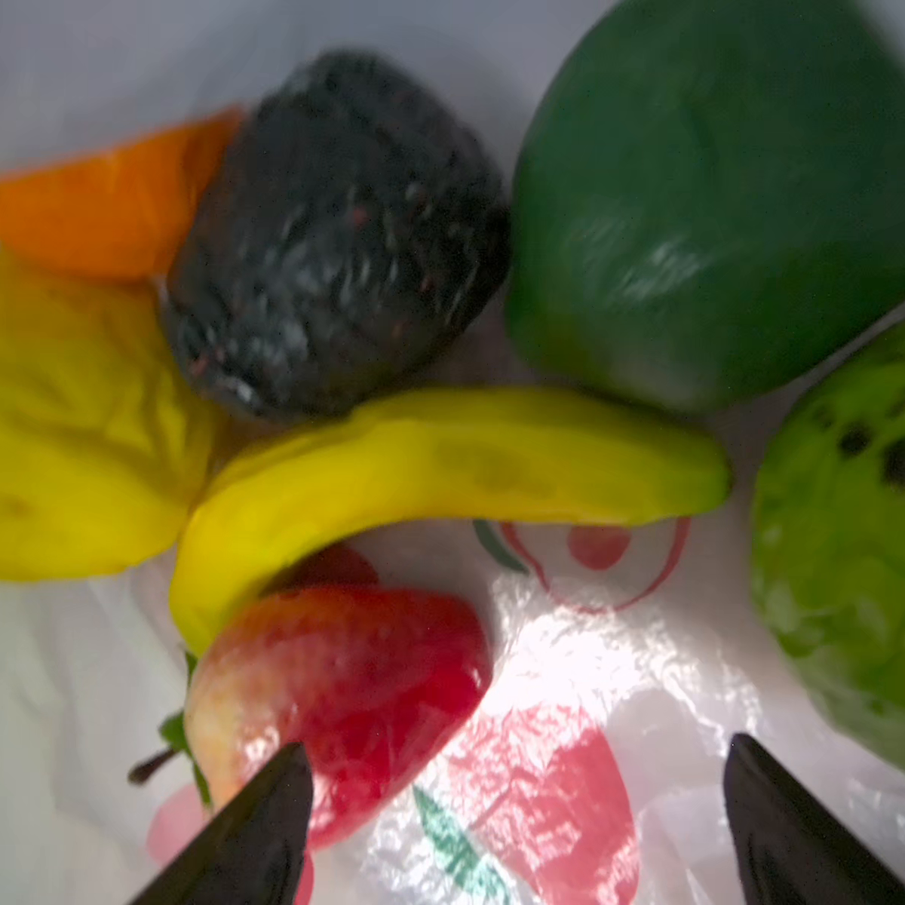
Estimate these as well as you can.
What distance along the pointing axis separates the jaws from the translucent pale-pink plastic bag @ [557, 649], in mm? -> 44 mm
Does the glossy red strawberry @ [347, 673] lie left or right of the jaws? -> left
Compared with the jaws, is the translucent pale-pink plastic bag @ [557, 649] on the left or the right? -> right
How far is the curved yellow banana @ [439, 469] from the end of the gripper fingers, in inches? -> 2.1 in
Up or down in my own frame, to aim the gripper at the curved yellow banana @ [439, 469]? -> up
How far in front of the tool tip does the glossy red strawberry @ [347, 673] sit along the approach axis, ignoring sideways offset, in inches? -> 0.7 in
